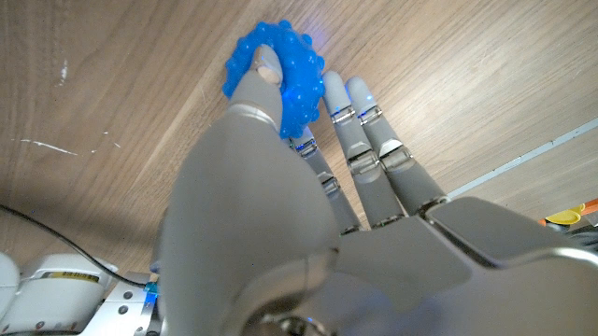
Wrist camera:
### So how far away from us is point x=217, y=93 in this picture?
0.178 m

